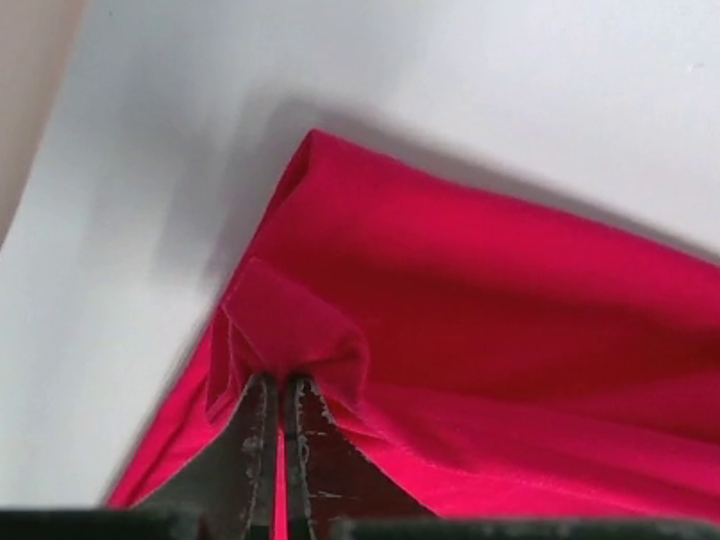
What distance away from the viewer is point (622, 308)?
19.5 centimetres

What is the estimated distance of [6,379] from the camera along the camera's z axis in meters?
0.19

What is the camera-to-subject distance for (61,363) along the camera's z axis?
19.2cm

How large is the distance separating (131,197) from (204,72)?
0.04 meters

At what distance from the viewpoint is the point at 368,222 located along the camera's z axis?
16.9cm

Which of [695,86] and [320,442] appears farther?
[695,86]

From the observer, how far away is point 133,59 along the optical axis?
0.14 metres

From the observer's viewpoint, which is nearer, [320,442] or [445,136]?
[320,442]

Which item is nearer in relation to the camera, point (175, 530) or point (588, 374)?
point (175, 530)

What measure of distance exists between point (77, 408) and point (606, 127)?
0.548ft

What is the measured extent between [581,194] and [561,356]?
0.147 feet

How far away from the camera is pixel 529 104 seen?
0.17 m

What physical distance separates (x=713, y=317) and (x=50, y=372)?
0.19 meters

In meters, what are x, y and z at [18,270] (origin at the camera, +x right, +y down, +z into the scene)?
(-0.087, 0.000, 0.168)

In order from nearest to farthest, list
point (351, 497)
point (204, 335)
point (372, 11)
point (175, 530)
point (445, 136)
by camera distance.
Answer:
point (175, 530), point (351, 497), point (372, 11), point (445, 136), point (204, 335)

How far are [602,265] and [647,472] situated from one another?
7.0 cm

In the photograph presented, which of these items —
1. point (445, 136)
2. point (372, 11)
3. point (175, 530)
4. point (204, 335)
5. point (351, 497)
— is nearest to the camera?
point (175, 530)

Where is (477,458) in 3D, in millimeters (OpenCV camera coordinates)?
(32, 52, 195)

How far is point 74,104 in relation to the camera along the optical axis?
0.471 feet

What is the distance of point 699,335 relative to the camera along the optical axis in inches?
8.02

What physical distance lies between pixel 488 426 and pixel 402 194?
0.245 feet

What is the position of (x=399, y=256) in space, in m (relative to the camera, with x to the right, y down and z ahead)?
(0.009, -0.004, 0.177)

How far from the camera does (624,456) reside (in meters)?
0.21
